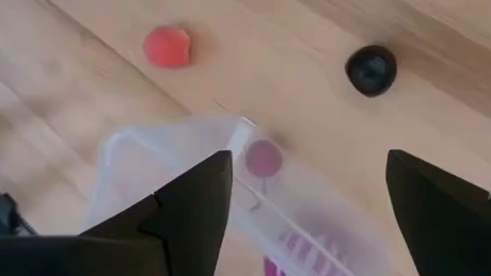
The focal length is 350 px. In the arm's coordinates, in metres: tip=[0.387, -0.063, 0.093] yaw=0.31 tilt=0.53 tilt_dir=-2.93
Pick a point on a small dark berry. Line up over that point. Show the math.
Small dark berry: pixel (370, 70)
Going straight down, the gripper lands at: (393, 92)
Gap right in the image ≈ -0.009 m
Gap up in the image ≈ 0.014 m
Image right, in the arm's axes = (cos(yaw), sin(yaw)) = (cos(0.31), sin(0.31)) = (0.952, 0.305)
Image up, in the arm's axes = (-sin(yaw), cos(yaw)) = (-0.305, 0.952)
Move = gap right * image right + gap up * image up = -0.009 * (0.952, 0.305) + 0.014 * (-0.305, 0.952) = (-0.013, 0.011) m
Goal = tip + move = (0.387, -0.063) + (-0.013, 0.011) = (0.374, -0.052) m
Distance to move = sqrt((-0.013)^2 + 0.011^2) = 0.017 m
Lined up to begin with (within 0.02 m)? 0.017 < 0.02, so yes
